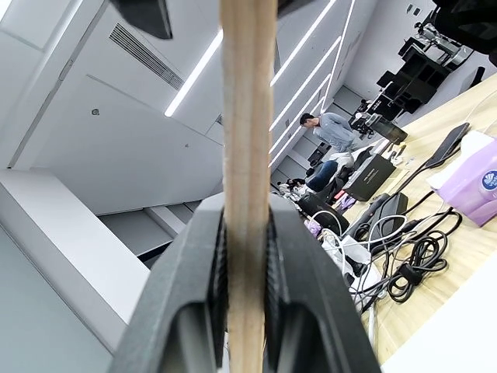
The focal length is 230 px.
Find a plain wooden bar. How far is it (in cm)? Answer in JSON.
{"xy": [247, 19], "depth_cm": 4.9}
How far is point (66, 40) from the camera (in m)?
1.44
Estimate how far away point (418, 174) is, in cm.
73.6
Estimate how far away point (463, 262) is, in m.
0.35
